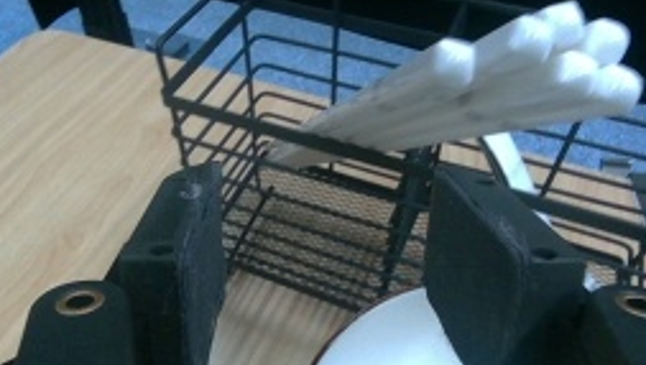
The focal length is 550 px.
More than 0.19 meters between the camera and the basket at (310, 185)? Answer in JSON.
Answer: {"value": true}
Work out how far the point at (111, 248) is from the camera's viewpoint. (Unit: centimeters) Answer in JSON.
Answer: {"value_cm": 31.7}
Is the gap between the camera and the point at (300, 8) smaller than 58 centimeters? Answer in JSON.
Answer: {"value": true}
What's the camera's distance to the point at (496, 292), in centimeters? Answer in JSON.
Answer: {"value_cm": 7.9}
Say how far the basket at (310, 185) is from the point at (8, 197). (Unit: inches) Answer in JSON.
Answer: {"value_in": 7.7}
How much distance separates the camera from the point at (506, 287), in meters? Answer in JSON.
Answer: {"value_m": 0.076}
